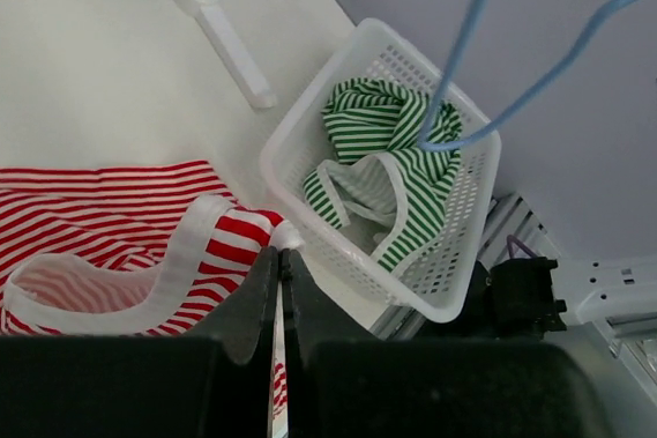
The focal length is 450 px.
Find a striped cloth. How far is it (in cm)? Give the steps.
Location: (383, 179)
Edge pixels: (327, 160), (448, 194)
Apparent span = √((448 - 327)² + (194 - 160)²) = 126 px
Actual span ≈ 15.0 cm
Depth = focal length × actual span / apparent span = 450 × 15.0 / 126 = 53.6 cm
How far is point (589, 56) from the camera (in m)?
0.64
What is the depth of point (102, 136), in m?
0.46
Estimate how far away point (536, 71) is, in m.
0.69
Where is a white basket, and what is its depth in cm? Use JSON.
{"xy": [432, 286], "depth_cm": 50.7}
